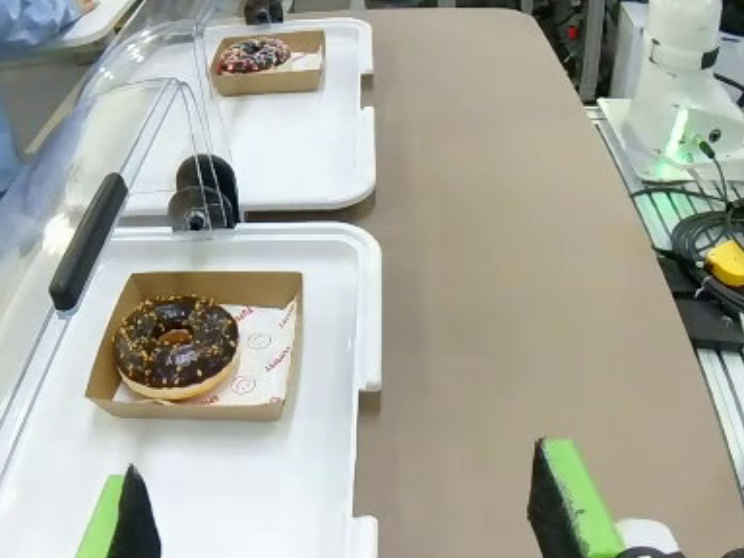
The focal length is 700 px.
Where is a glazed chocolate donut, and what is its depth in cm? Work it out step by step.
Position in the image: (177, 343)
Endpoints: (115, 348), (237, 348)
Size in pixels = 237 − 115 = 122 px
Actual size ≈ 8.8 cm
Distance = focal length × actual size / size in pixels = 700 × 8.8 / 122 = 50.5 cm
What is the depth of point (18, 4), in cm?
88.6
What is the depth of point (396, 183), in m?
0.683
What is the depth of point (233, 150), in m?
0.748
